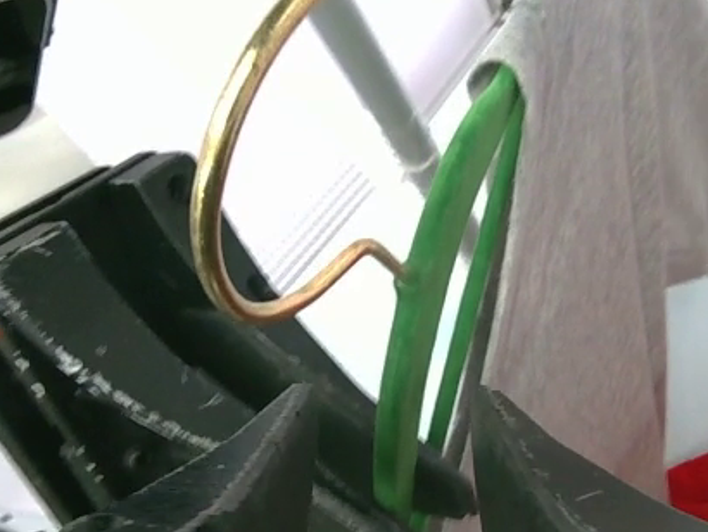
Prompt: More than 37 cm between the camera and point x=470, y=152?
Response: Nope

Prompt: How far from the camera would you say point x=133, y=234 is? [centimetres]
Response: 17.6 cm

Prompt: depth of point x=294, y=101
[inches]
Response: 33.6 in

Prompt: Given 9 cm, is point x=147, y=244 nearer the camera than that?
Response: Nope

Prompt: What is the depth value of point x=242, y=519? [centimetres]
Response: 8.0 cm

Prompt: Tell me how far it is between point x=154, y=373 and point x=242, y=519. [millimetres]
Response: 84 mm

